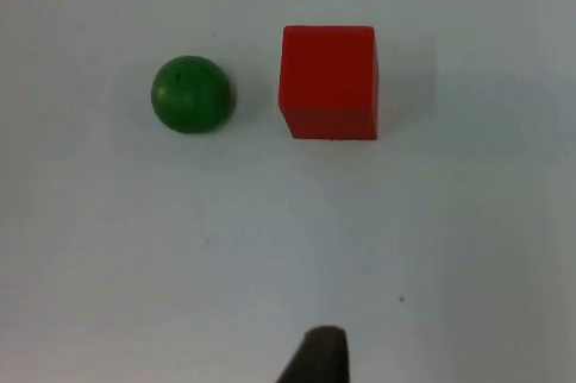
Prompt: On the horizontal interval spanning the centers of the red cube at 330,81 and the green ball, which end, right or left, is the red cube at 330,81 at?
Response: right

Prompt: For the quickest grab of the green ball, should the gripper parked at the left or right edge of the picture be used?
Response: left

